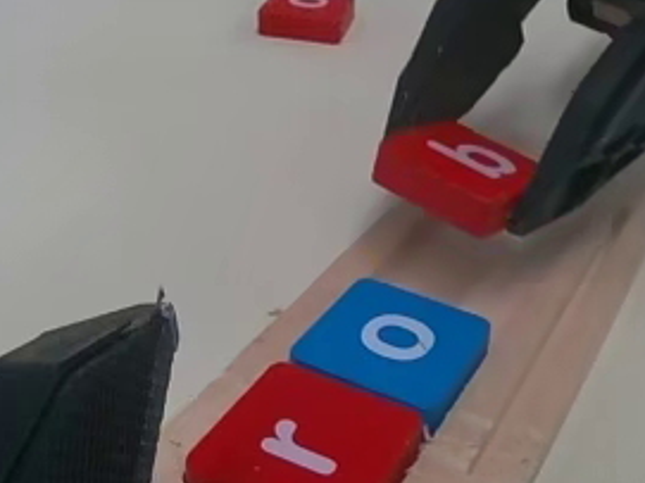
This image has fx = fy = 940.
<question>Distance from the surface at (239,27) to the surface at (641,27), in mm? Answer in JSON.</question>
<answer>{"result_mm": 180}</answer>
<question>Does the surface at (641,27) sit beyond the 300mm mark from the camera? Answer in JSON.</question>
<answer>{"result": false}</answer>
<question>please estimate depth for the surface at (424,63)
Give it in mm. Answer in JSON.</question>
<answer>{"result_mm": 217}</answer>
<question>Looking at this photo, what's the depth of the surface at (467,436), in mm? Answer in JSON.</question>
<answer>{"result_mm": 164}</answer>
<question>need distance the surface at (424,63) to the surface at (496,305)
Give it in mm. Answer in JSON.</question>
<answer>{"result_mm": 59}</answer>
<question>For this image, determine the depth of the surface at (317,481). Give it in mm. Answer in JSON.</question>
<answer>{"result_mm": 149}</answer>
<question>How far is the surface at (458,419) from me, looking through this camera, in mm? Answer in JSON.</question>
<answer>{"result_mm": 168}</answer>
